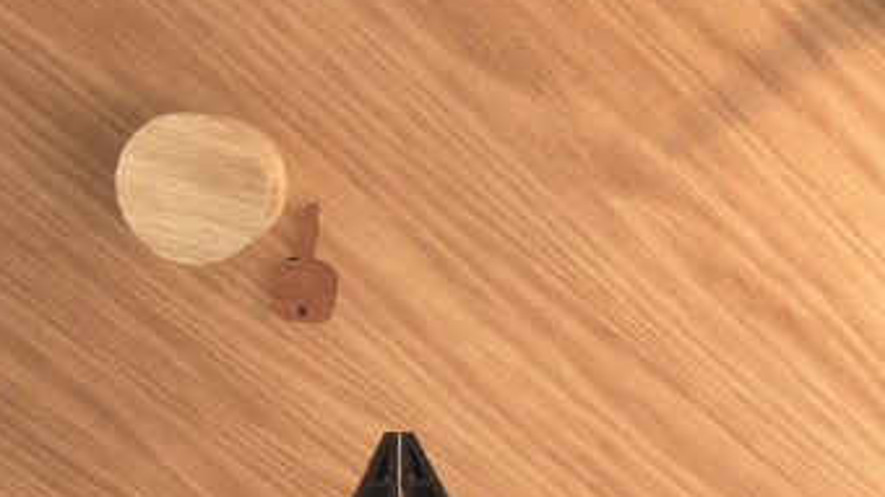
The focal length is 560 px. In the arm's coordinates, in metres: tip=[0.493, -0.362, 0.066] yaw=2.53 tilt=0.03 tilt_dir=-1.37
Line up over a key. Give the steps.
Key: at (305, 279)
Where the gripper would land: (401, 357)
Gap right in the picture ≈ -0.038 m
Gap up in the picture ≈ 0.035 m
Picture right, in the arm's axes = (cos(yaw), sin(yaw)) = (cos(2.53), sin(2.53)) = (-0.819, 0.574)
Picture up, in the arm's axes = (-sin(yaw), cos(yaw)) = (-0.574, -0.819)
Move = gap right * picture right + gap up * picture up = -0.038 * (-0.819, 0.574) + 0.035 * (-0.574, -0.819) = (0.011, -0.050) m
New position = tip + move = (0.493, -0.362) + (0.011, -0.050) = (0.504, -0.412) m
Length of the move = sqrt(0.011^2 + (-0.050)^2) = 0.051 m
Lined up to begin with (within 0.02 m)? 0.051 >= 0.02, so no
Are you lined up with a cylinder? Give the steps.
Cylinder: at (199, 186)
Where the gripper would land: (401, 357)
Gap right in the picture ≈ -0.066 m
Gap up in the picture ≈ 0.076 m
Picture right, in the arm's axes = (cos(yaw), sin(yaw)) = (cos(2.53), sin(2.53)) = (-0.819, 0.574)
Picture up, in the arm's axes = (-sin(yaw), cos(yaw)) = (-0.574, -0.819)
Move = gap right * picture right + gap up * picture up = -0.066 * (-0.819, 0.574) + 0.076 * (-0.574, -0.819) = (0.010, -0.100) m
New position = tip + move = (0.493, -0.362) + (0.010, -0.100) = (0.503, -0.462) m
Length of the move = sqrt(0.010^2 + (-0.100)^2) = 0.100 m
Lined up (within 0.02 m)? 0.100 >= 0.02, so no
